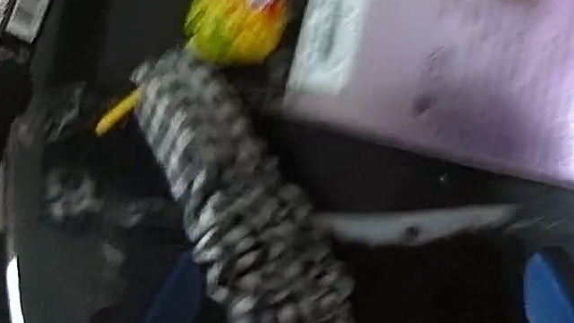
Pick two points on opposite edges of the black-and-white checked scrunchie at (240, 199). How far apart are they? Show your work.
Physical size ≈ 3.3 cm
Edges: (188, 242), (297, 186)
Size in the image = √((297 − 188)² + (242 − 186)²) = 123 px
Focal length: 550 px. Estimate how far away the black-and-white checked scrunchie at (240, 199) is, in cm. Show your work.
Distance from the camera = focal length × physical size ÷ size in the image = 550 × 3.3 ÷ 123 = 14.8 cm
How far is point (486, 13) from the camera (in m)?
0.13
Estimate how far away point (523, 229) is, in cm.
13.8
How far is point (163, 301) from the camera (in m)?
0.09
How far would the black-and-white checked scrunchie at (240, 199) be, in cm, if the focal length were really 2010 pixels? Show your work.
Distance from the camera = focal length × physical size ÷ size in the image = 2010 × 3.3 ÷ 123 = 53.9 cm
